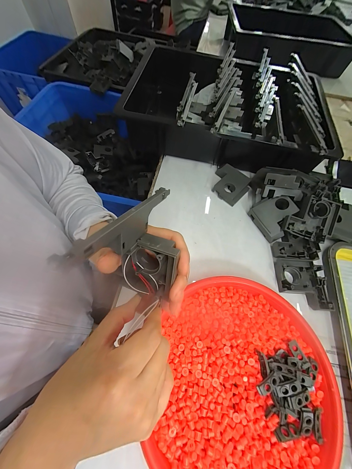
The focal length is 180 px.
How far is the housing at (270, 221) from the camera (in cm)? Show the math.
Edge pixels: (257, 228), (293, 201)
Real span: about 8.6 cm
Span in pixels = sqrt((293 - 257)^2 + (228 - 201)^2) = 45 px
Distance from the camera = focal length * real span / span in pixels = 180 * 8.6 / 45 = 34.4 cm
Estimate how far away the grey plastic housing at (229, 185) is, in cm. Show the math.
Edge pixels: (216, 170), (247, 192)
Real span: about 8.3 cm
Span in pixels = sqrt((247 - 216)^2 + (192 - 170)^2) = 38 px
Distance from the camera = focal length * real span / span in pixels = 180 * 8.3 / 38 = 39.3 cm
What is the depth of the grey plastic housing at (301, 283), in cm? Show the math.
Edge pixels: (274, 259), (333, 309)
Real span: about 13.3 cm
Span in pixels = sqrt((333 - 274)^2 + (309 - 259)^2) = 77 px
Distance from the camera = focal length * real span / span in pixels = 180 * 13.3 / 77 = 31.1 cm
